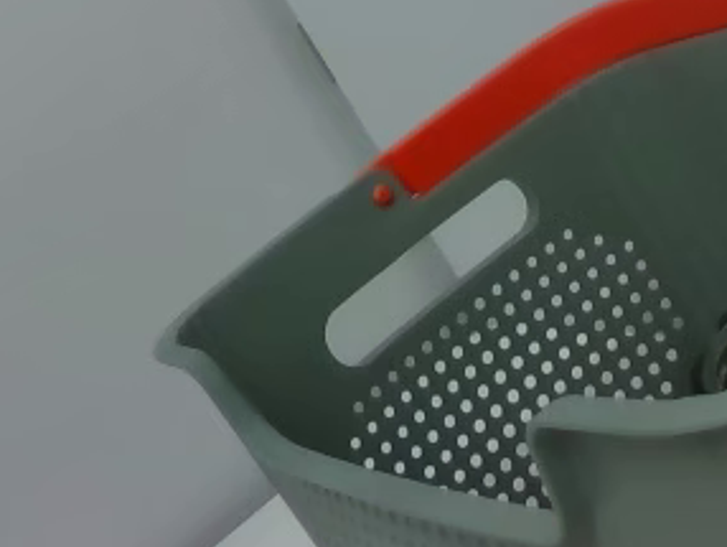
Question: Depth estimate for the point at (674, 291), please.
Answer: 668 mm

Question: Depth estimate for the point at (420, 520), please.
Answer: 416 mm

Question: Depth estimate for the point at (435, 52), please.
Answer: 852 mm

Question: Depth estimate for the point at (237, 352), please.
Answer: 587 mm

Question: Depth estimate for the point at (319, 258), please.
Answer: 611 mm

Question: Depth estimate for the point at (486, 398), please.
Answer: 640 mm

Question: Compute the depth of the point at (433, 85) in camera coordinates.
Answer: 872 mm

